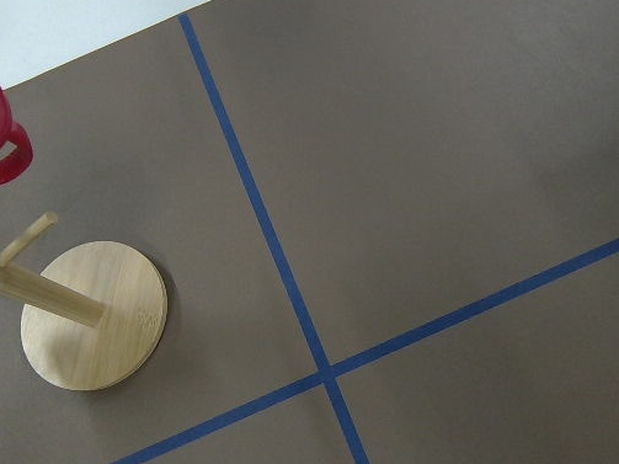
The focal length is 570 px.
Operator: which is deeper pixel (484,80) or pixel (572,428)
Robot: pixel (484,80)
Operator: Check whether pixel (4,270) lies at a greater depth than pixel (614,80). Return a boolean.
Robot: false
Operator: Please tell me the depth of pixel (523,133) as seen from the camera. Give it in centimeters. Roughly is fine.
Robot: 49 centimeters
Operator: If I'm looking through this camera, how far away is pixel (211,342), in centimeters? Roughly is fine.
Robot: 48 centimeters
